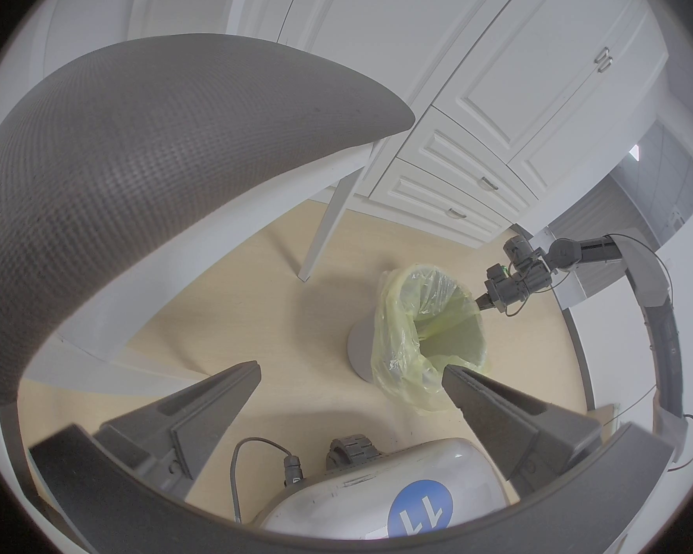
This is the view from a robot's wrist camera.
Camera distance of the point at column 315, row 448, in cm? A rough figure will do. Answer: 34 centimetres
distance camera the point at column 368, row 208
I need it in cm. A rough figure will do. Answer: 74 centimetres
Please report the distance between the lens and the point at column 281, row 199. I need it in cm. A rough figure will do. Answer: 13 centimetres
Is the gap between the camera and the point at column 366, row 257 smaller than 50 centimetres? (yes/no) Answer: No
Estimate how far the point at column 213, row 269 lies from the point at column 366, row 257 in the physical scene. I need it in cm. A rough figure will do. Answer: 45 centimetres
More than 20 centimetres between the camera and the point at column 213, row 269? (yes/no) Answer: Yes
